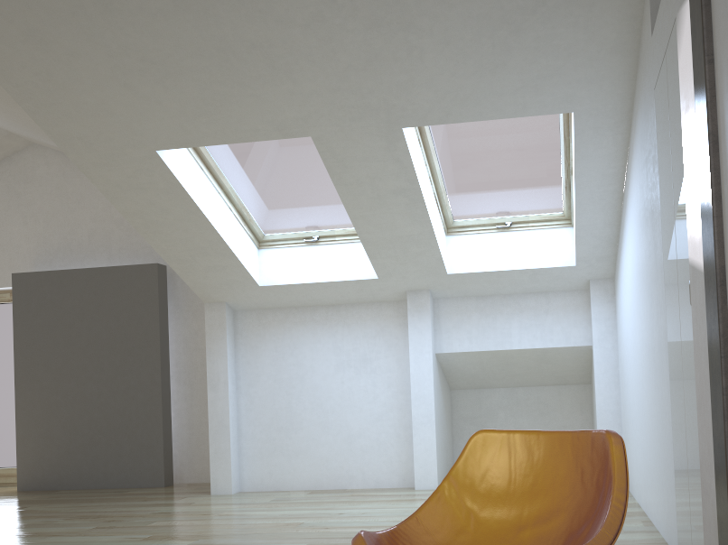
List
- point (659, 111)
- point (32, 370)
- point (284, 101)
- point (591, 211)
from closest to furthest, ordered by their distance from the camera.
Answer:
1. point (659, 111)
2. point (284, 101)
3. point (591, 211)
4. point (32, 370)

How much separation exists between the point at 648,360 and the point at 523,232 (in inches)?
91.0

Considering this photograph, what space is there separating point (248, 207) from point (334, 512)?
257cm

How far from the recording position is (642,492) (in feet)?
16.3

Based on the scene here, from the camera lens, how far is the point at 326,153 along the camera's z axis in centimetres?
539

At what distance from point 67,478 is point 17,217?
9.46 ft

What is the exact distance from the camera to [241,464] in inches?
287

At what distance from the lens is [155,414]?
8.14m

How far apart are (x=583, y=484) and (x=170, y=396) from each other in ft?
22.0

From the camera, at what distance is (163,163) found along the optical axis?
18.4ft

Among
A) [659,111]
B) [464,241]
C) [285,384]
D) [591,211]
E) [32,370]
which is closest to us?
[659,111]

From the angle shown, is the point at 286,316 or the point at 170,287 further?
the point at 170,287

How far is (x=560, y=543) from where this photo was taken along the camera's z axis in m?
2.11

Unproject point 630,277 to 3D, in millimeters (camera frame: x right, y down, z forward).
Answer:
(1792, 26, 5295)

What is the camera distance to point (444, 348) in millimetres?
6976

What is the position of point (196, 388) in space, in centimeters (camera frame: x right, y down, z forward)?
(-172, 120, 841)

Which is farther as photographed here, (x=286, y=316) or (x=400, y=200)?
(x=286, y=316)

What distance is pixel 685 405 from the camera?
3.18 m

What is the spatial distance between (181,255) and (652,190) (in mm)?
3957

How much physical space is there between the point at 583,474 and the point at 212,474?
5.50 m

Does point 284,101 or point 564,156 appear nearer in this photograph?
point 284,101

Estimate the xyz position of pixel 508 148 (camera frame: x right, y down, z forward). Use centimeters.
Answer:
(104, -89, 581)

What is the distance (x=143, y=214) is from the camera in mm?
6182
